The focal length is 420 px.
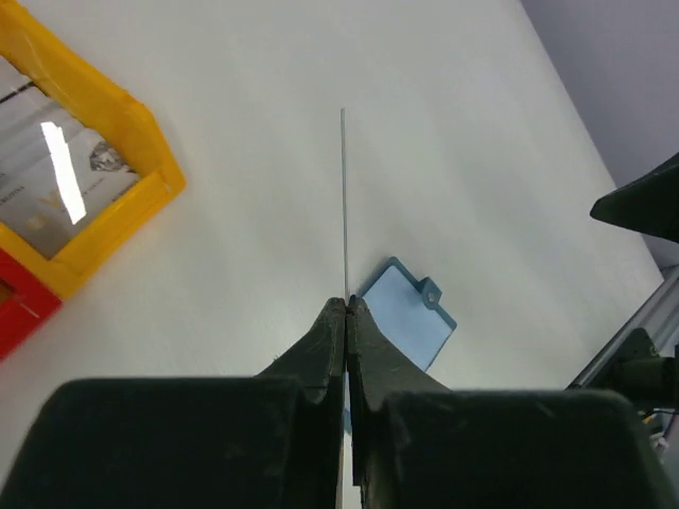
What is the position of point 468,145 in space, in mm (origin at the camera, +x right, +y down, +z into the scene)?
(161, -143, 538)

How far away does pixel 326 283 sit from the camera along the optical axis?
1.285 feet

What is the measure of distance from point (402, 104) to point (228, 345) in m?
0.347

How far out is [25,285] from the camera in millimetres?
241

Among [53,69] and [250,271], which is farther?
[250,271]

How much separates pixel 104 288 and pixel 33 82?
152 millimetres

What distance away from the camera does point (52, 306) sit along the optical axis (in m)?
0.261

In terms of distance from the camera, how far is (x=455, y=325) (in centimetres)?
43.8

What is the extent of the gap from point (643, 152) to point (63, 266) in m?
0.838

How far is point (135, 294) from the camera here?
314 mm

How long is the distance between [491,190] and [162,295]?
1.352 feet

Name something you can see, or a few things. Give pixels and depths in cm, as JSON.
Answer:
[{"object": "yellow tray", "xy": [107, 135], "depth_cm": 29.6}]

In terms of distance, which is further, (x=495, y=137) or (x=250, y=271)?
(x=495, y=137)

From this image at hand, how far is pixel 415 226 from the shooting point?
1.510 ft

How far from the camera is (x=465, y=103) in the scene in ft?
1.835

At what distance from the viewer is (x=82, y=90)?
27.1 centimetres

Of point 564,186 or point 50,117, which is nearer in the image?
point 50,117

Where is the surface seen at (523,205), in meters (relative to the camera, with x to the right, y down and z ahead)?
(0.242, -0.068, 0.560)
